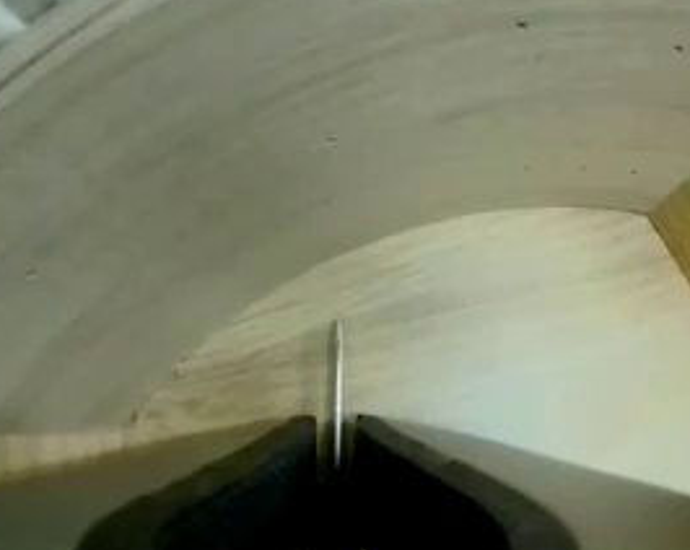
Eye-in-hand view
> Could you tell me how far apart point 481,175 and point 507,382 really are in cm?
6.0 centimeters
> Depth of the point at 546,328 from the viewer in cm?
11.3 centimeters
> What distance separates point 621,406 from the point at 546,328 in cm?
3.3 centimeters
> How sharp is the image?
It is rather soft and slightly blurry, with little fine detail.
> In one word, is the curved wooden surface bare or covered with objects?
Bare
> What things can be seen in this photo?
A dark two-fingered gripper, a thin metal pin or rod, and pale wooden surfaces, one of them curved.
